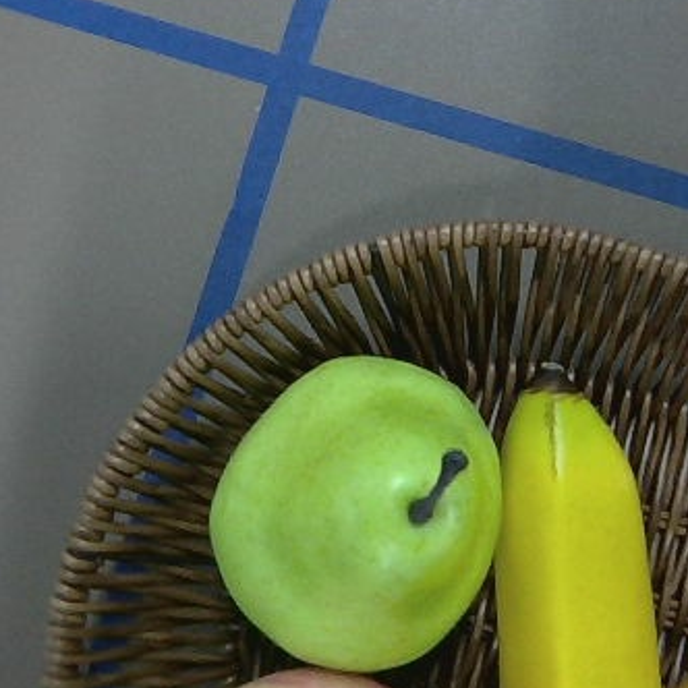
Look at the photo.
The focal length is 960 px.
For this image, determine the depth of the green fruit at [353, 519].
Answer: about 20.6 centimetres
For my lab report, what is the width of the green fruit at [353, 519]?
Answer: about 7.0 centimetres
